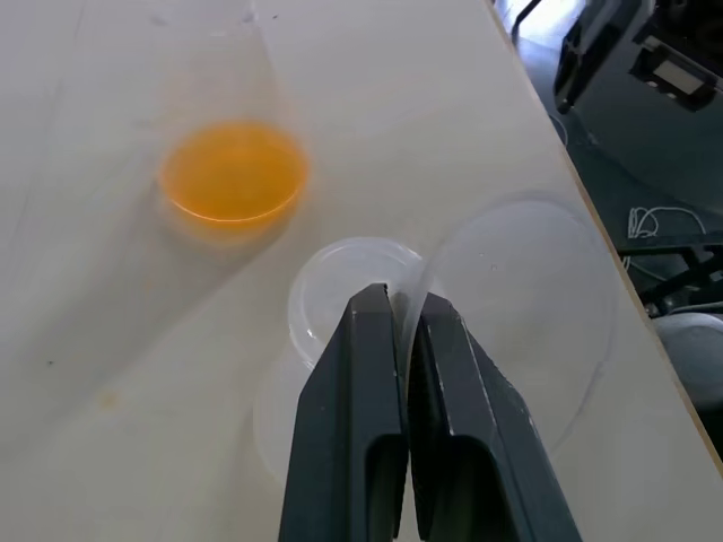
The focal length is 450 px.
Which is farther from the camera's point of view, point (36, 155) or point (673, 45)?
point (36, 155)

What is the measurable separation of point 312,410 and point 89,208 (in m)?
0.300

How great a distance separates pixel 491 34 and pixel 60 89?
15.29 inches

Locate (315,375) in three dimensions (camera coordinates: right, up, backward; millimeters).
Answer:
(-7, -16, -68)

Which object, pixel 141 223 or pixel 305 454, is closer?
pixel 305 454

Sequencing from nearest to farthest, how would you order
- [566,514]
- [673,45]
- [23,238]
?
1. [566,514]
2. [673,45]
3. [23,238]

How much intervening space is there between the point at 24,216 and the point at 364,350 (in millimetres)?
322

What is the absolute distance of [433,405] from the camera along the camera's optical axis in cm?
6.4

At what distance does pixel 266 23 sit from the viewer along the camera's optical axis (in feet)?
1.355

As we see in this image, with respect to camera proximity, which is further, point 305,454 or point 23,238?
point 23,238

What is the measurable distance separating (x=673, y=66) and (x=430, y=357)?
21.8 cm

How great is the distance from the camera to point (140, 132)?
33.2 cm

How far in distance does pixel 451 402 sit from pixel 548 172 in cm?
32.5

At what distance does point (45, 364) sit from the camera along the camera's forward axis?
244 millimetres

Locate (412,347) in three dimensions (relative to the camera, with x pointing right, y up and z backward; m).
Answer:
(0.008, -0.013, -0.074)

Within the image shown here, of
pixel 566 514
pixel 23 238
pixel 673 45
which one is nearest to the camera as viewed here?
pixel 566 514

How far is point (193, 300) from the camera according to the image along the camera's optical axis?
0.267m

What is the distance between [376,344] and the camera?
69mm

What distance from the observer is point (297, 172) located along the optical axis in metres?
0.312

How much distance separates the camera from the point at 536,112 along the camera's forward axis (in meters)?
0.380

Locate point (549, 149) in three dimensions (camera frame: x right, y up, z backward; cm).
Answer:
(15.1, 9.9, -35.8)

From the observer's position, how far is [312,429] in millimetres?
61
